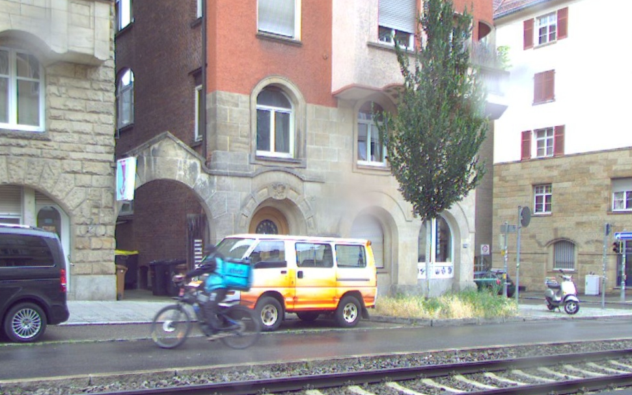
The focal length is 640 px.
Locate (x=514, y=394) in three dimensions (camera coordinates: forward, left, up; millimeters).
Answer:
(7816, -2340, -2261)

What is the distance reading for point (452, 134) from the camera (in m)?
16.8

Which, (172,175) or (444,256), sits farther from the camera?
(444,256)

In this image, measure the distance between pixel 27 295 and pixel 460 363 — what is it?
7.01m

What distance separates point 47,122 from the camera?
14.9 meters

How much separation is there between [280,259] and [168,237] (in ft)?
24.9

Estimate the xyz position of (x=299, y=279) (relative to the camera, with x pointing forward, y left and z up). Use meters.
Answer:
(13.65, 0.38, -1.68)

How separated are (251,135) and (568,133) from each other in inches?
1047

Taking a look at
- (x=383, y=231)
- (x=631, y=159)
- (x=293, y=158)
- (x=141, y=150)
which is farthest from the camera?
(x=631, y=159)

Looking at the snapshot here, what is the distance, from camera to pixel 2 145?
1429 centimetres

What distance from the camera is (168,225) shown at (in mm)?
19883

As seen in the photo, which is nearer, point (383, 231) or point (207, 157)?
point (207, 157)

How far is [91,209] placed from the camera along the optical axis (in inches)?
610

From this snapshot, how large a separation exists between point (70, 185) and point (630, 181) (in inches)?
1232

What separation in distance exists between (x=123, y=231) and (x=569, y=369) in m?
16.9

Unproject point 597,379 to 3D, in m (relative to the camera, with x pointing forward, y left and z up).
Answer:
(8.92, -3.72, -2.35)

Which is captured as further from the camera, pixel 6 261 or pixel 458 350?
pixel 458 350

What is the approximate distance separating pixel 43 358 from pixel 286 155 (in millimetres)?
11932

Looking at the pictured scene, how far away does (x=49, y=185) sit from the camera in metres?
14.9

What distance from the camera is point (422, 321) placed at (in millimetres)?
15601

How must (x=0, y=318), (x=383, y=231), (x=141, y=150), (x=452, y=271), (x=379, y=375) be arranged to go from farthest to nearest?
(x=452, y=271) > (x=383, y=231) > (x=141, y=150) > (x=0, y=318) > (x=379, y=375)

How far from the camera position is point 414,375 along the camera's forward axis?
8.80 m

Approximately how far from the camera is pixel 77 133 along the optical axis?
15.3 m
